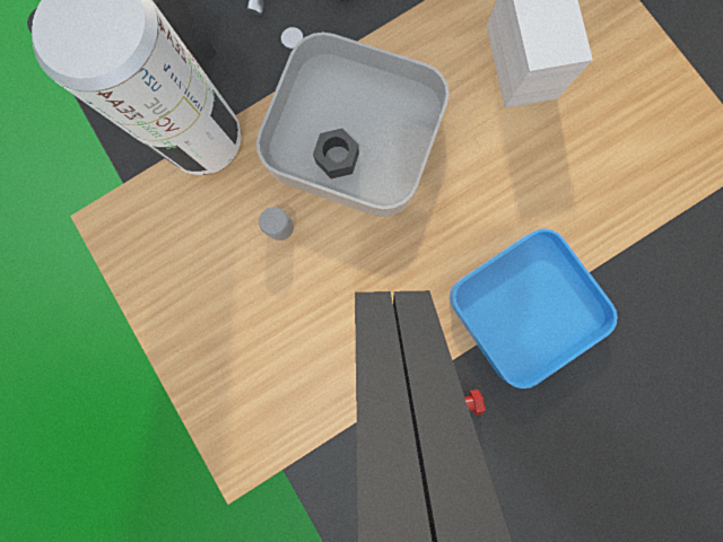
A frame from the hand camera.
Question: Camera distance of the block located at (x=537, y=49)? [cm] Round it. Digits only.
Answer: 24

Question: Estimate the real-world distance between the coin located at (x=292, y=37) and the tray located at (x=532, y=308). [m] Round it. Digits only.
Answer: 0.31

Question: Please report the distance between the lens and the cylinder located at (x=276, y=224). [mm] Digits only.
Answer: 261

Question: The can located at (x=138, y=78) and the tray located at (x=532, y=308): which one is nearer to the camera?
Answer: can

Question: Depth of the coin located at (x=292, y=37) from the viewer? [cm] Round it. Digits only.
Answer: 30

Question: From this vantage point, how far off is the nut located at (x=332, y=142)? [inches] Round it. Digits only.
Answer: 11

